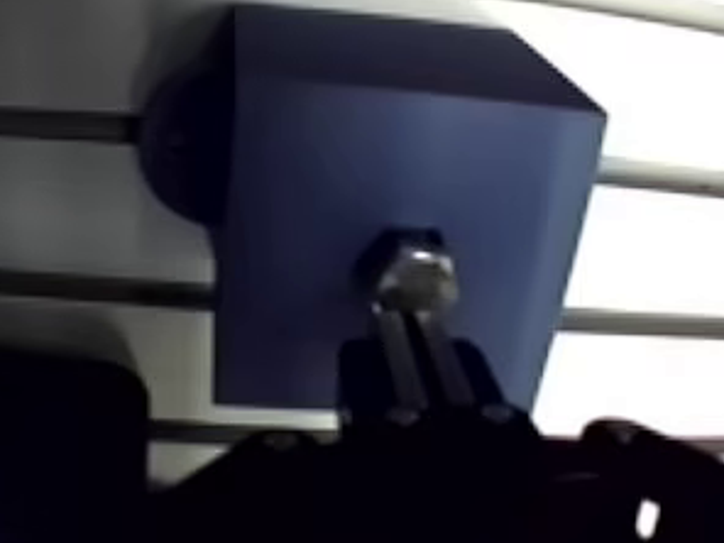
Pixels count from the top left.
Depth estimate for the silvery steel bolt at (412, 272), please.
Answer:
18 cm
Which is nearest the camera out of the spot at (123, 275) and the spot at (556, 121)?
Answer:
The spot at (556, 121)
Which is further off, the spot at (517, 353) or the spot at (700, 240)?
Answer:
The spot at (700, 240)
depth from camera for the spot at (434, 333)
Answer:
17 cm
Checking: how far is the spot at (519, 201) from my camera right now?
Answer:
19 cm
